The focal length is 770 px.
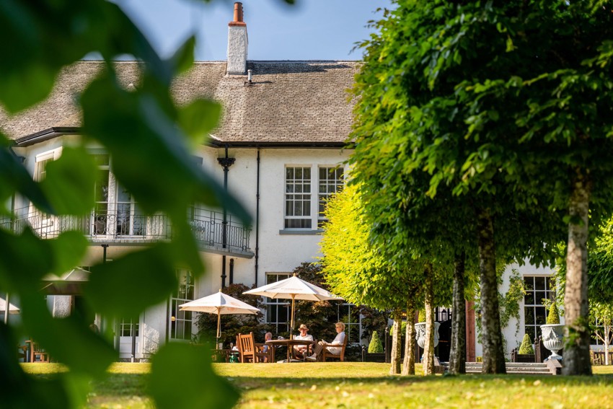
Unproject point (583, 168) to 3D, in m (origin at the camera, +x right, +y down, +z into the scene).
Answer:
(3.46, -0.45, 9.60)

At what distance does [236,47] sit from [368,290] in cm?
1437

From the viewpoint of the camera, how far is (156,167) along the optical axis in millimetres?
401

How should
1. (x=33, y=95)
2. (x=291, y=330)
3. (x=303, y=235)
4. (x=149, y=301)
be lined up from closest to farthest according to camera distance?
(x=149, y=301), (x=33, y=95), (x=291, y=330), (x=303, y=235)

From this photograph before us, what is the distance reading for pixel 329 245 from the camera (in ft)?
68.6

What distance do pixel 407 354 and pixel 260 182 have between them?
10.5m

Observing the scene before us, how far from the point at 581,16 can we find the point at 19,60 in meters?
10.4

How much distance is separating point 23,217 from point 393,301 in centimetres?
1690

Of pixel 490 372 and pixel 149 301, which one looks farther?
pixel 490 372

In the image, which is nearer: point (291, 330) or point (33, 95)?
point (33, 95)

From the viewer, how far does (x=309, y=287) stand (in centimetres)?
2059

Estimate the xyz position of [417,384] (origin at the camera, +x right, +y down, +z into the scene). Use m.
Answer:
(1.19, 1.94, 8.26)

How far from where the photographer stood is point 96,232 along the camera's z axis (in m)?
0.54

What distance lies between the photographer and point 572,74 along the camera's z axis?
8.70 metres

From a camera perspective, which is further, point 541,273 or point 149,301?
point 541,273

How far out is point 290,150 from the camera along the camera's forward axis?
25.2m

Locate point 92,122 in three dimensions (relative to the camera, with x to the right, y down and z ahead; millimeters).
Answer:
(-118, -45, 424)

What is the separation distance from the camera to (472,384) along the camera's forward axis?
8.03 m

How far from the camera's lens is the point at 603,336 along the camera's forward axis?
26.5 metres

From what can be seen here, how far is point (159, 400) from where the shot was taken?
1.44 feet

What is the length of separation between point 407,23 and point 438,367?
10.1m

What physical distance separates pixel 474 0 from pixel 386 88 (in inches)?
61.4

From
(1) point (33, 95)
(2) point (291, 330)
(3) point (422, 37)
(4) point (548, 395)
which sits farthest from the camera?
(2) point (291, 330)
